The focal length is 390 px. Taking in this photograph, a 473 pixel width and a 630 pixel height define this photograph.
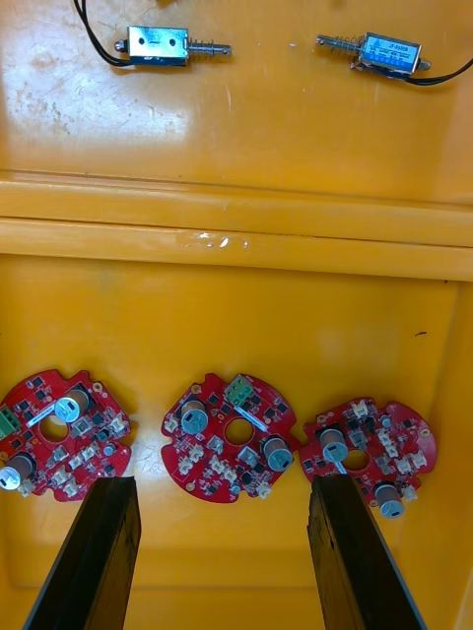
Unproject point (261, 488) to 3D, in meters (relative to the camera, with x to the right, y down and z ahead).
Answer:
(0.024, 0.127, 0.266)

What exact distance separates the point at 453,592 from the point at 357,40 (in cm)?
33.6

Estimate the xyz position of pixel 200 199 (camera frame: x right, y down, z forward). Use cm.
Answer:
(-1.1, -4.5, 16.3)

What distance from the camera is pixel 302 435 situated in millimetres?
270

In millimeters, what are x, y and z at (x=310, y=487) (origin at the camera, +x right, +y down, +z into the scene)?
(62, 134, 283)

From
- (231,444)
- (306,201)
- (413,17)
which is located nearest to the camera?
(306,201)

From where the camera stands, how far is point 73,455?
25.4 cm

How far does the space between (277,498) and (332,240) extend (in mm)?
206

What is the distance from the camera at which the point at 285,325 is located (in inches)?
9.74

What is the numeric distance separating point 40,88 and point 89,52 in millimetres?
32

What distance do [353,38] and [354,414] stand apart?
222 mm

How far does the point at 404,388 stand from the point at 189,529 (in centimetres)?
18.8

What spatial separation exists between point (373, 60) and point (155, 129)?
0.119 meters

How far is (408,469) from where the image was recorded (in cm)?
26.1

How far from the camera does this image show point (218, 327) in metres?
0.246

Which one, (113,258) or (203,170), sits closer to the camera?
(113,258)

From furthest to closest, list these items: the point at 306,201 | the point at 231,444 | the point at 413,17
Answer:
the point at 231,444 → the point at 413,17 → the point at 306,201

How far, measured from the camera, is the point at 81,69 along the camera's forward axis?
0.205m

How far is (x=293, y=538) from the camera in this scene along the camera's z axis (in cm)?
29.6

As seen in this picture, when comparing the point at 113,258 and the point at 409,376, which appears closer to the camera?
the point at 113,258

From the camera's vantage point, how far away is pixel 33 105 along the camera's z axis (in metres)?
0.209

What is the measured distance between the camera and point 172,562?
0.973ft

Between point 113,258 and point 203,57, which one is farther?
point 203,57
